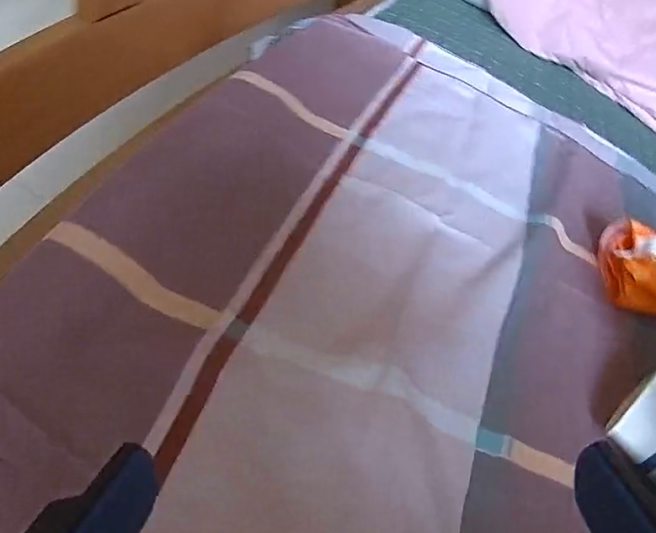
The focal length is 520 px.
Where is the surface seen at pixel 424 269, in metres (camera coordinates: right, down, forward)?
(0.061, 0.002, 0.326)

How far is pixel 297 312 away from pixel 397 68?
1.070 feet

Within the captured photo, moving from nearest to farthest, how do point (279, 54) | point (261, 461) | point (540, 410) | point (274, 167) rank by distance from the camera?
point (261, 461) → point (540, 410) → point (274, 167) → point (279, 54)

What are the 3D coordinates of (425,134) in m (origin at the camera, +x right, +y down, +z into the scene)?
(0.083, -0.115, 0.431)

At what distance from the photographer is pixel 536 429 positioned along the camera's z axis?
27.2cm

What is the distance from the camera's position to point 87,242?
0.255 metres

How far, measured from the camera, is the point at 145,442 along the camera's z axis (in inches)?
8.34

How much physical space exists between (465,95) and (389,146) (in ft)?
0.531

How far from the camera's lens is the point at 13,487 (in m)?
0.176

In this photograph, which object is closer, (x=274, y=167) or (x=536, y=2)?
(x=274, y=167)

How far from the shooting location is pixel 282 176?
1.130 ft

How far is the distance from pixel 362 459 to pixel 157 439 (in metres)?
0.097

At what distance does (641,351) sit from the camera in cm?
33.9

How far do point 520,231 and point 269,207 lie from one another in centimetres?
19.5

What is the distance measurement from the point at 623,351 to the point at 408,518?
0.220 meters

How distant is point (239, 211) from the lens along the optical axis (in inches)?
12.30

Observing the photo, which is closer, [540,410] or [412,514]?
[412,514]

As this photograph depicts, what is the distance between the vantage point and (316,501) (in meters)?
0.216

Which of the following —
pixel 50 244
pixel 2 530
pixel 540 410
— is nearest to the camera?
pixel 2 530

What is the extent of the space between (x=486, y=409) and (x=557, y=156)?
12.75 inches

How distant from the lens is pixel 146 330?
0.804 feet

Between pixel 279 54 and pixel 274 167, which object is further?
pixel 279 54

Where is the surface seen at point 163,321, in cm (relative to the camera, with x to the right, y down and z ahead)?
(-8.3, 2.7, 25.2)
